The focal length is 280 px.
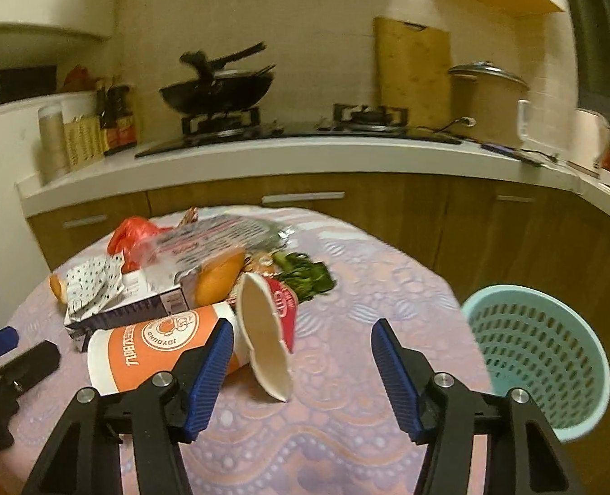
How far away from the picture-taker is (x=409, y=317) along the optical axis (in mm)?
245

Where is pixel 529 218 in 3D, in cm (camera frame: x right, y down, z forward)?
(58.1, -8.2, 54.7)

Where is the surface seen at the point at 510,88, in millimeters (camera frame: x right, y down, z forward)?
(560, -443, 512)

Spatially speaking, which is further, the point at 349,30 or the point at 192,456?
the point at 349,30

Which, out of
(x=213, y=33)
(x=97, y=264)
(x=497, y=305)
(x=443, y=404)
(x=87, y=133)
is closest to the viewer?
(x=443, y=404)

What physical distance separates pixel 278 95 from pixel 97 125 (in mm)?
631

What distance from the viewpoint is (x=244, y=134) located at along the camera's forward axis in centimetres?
57.5

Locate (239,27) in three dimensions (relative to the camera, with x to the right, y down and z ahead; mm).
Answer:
(-234, -800, 755)

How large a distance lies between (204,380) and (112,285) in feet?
0.654

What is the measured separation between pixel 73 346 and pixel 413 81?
1.151 m

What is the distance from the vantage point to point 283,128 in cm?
56.3

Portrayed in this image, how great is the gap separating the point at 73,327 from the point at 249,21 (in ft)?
3.456

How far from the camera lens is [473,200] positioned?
518 mm

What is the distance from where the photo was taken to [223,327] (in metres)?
0.106

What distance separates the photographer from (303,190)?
1.607 feet

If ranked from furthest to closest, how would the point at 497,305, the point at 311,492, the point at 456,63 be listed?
the point at 456,63 > the point at 497,305 > the point at 311,492

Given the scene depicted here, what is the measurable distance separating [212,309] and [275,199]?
1.052 feet

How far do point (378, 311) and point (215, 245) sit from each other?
0.168 metres

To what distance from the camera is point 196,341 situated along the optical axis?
0.557 feet

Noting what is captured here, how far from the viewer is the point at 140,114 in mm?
853

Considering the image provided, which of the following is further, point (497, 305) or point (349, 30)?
point (349, 30)

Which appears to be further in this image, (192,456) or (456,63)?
(456,63)

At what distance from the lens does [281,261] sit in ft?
1.025
